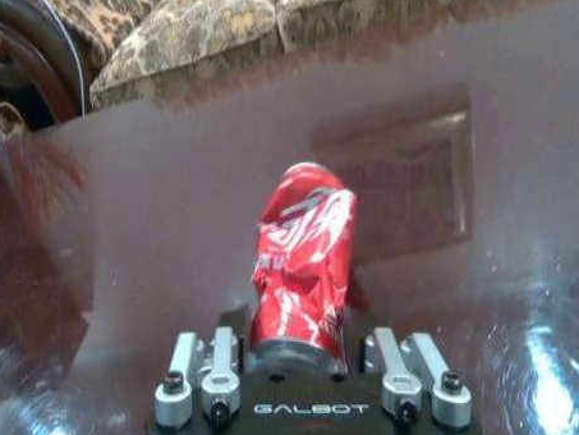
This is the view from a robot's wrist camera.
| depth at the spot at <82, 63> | 1.065 m |
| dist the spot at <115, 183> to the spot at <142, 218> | 0.096 m |
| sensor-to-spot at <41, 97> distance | 1.143 m |
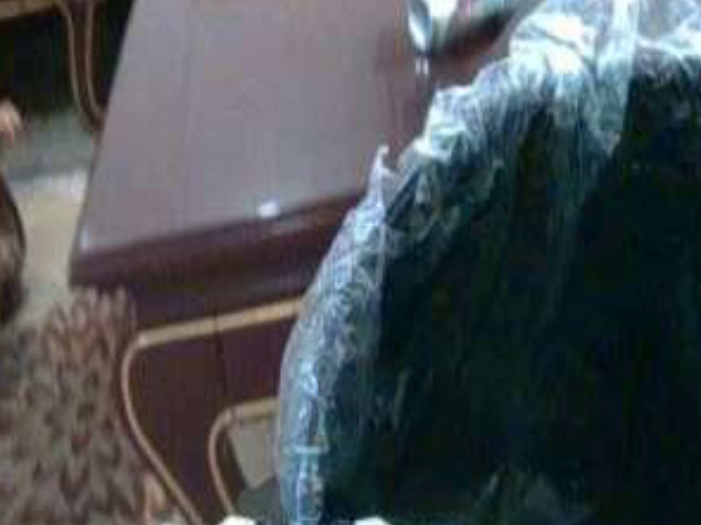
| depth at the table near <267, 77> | 0.885 m |
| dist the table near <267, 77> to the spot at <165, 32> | 0.230 m |
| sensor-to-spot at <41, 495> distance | 1.226 m |
